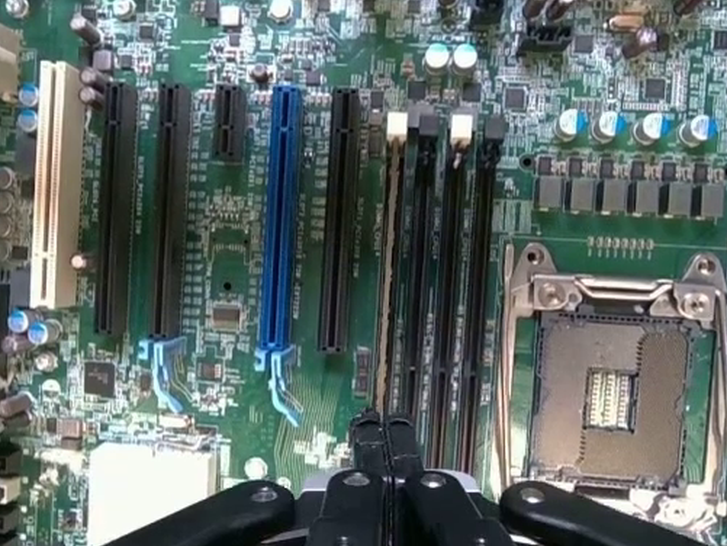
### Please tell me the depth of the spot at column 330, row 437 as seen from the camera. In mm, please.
204 mm

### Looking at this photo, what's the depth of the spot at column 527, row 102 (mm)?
198 mm

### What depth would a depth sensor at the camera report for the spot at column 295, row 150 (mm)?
197 mm

